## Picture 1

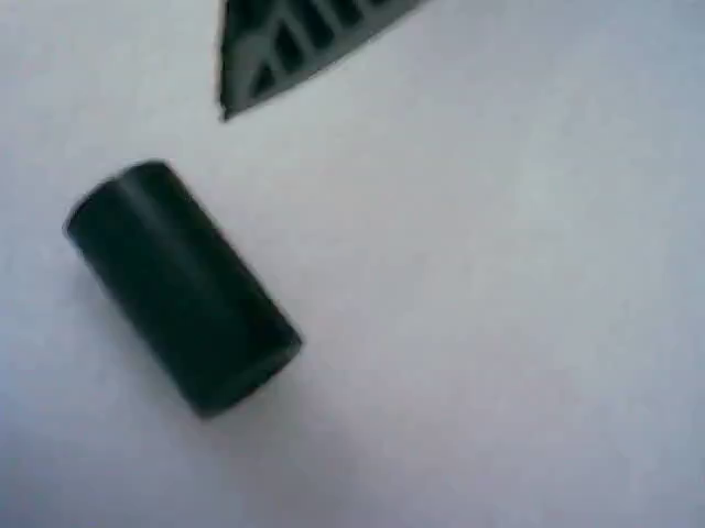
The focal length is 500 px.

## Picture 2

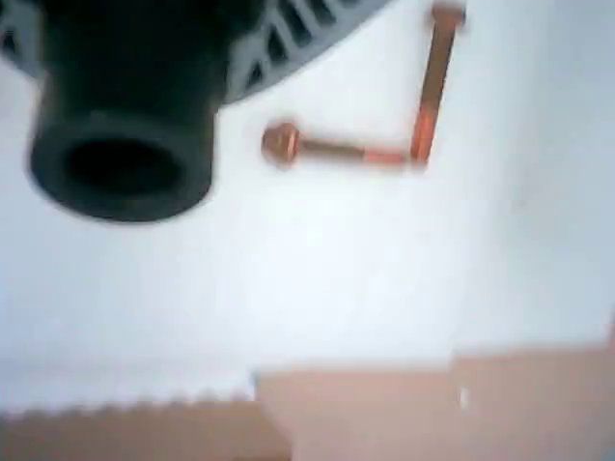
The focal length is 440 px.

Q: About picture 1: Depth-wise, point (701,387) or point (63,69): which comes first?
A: point (63,69)
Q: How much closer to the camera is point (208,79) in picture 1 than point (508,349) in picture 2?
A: 4 inches
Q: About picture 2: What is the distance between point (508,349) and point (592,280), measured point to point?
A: 3 inches
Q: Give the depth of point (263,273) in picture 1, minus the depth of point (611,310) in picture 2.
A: -3 inches
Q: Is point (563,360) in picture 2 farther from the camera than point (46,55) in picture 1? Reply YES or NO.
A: YES
